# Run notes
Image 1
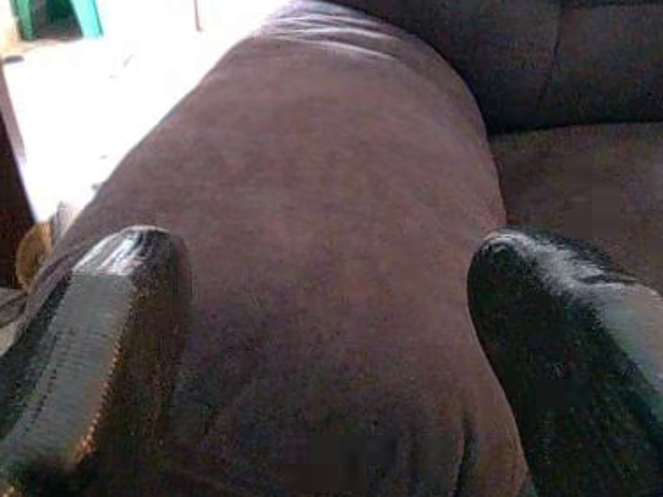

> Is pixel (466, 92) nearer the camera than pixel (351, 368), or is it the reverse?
pixel (351, 368)
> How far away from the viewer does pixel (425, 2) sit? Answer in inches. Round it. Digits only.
28
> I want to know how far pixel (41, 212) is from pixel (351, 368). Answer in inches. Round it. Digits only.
38
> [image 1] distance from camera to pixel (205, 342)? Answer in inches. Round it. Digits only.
12
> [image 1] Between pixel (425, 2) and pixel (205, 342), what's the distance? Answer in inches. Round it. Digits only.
20
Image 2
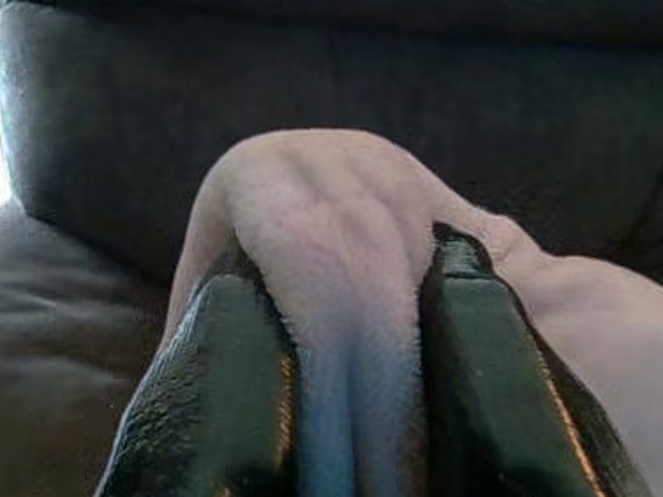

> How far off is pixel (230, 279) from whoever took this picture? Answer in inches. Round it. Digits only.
3
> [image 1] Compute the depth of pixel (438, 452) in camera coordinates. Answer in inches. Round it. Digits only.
13
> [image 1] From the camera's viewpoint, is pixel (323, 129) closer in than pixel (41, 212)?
yes
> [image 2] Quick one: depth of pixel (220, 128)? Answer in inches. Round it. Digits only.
21
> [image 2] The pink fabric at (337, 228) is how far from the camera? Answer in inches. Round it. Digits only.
3
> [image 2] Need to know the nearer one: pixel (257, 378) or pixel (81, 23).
pixel (257, 378)
